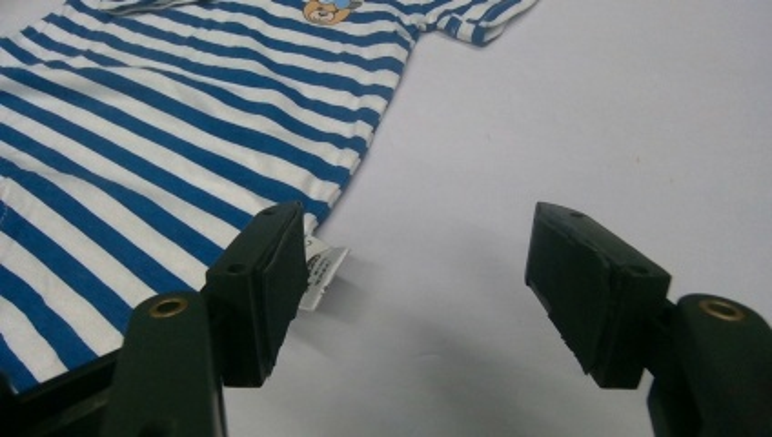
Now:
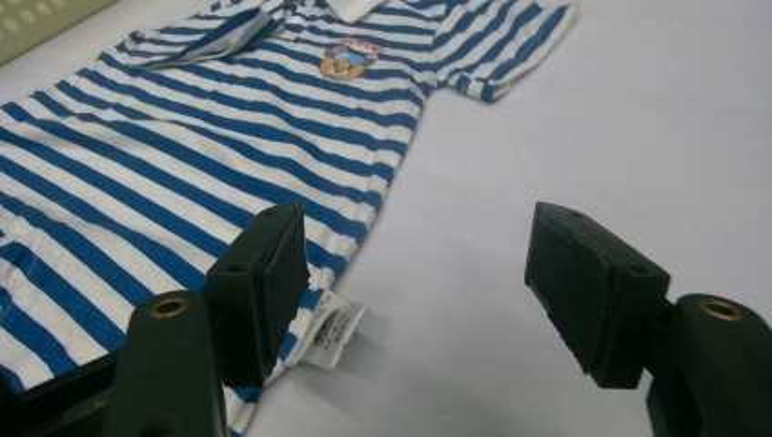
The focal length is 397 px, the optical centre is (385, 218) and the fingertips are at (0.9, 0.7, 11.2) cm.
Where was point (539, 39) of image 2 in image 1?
out of view
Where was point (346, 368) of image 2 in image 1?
[326, 311]
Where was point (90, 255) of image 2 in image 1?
[63, 204]
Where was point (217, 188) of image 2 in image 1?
[196, 136]
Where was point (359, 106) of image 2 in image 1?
[344, 51]
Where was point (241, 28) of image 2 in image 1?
out of view
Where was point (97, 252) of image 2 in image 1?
[71, 201]
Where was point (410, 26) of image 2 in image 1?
out of view
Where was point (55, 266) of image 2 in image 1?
[27, 216]
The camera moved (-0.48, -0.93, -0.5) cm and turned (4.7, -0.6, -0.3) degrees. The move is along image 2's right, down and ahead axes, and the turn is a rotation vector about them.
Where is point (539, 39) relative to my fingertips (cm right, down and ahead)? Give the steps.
Same point in image 1: out of view, so can't triangulate
Depth: about 25.4 cm
Right of the camera = (x - centre x) * depth / focal length = (539 - 385) * 25.4 / 397 = 9.9 cm
Down from the camera = (y - centre y) * depth / focal length = (39 - 218) * 25.4 / 397 = -11.5 cm
Offset = (right, down, depth) - fingertips = (9.9, -11.5, 25.4) - (0.9, 0.7, 11.2) = (9.0, -12.2, 14.2) cm
Would closing now pinch that exact spot? no
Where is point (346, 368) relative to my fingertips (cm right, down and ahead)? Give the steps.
Same point in image 1: (326, 311)
Lens distortion: small
Corrected for the turn = (326, 311) rotated by (-4.7, 0.6, 0.3) degrees = (328, 346)
Parallax in y = 346 - 368 = -22 px
Pixels from centre = 346 - 218 = 128 px
Depth = (focal length * move down - pixels from centre * move ahead) / parallax = (397 * (-0.93) - 128 * (-0.5)) / (-22) = (-369.21 - (-64)) / (-22) = -305.21 / (-22) = 13.9 cm
Right of the camera = (x - centre x) * depth / focal length = (346 - 385) * 13.9 / 397 = -1.4 cm
Down from the camera = (y - centre y) * depth / focal length = (368 - 218) * 13.9 / 397 = 5.3 cm
Offset = (right, down, depth) - fingertips = (-1.4, 5.3, 13.9) - (0.9, 0.7, 11.2) = (-2.3, 4.6, 2.7) cm
Would closing now pinch that exact spot? no
